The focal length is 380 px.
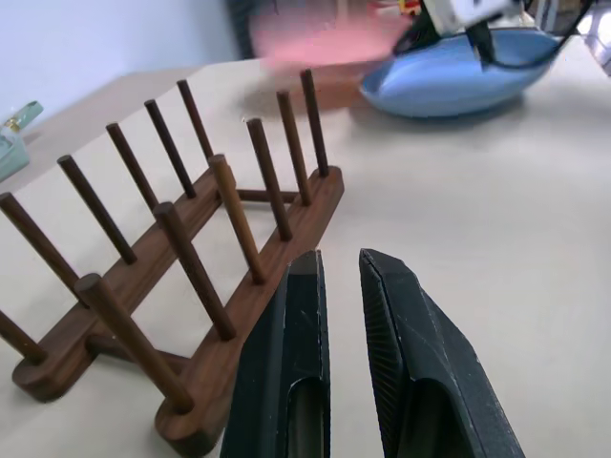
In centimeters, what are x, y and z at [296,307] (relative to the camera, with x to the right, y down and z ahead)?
(-0.2, 1.5, 7.3)

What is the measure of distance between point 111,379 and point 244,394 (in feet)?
0.594

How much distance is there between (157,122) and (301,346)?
0.850ft

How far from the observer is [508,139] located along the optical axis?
1.034ft

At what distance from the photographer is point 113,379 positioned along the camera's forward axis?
0.204 metres

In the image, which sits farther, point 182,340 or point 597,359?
point 182,340

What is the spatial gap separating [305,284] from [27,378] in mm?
205

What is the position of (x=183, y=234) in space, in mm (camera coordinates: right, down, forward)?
(-51, 2, 159)

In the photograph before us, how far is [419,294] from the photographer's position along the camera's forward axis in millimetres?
75

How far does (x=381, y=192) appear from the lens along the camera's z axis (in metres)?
0.293

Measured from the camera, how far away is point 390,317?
0.231 feet

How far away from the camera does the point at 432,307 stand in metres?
0.073

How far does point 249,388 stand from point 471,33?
36.8cm

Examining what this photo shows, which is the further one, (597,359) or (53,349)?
(53,349)

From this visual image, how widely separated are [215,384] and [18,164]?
1.597 feet

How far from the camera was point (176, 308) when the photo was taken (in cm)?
23.8

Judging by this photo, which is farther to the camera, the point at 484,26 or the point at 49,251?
the point at 484,26

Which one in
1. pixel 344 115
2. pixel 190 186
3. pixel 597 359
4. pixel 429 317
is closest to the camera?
pixel 429 317

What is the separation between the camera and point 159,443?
17.0cm

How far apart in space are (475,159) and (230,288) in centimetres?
21.4

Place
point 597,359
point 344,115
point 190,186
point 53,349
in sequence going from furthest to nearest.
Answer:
point 344,115 > point 190,186 > point 53,349 > point 597,359

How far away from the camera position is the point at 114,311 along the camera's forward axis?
139mm

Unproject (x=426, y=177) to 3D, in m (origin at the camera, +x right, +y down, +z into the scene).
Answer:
(0.094, -0.041, 0.296)
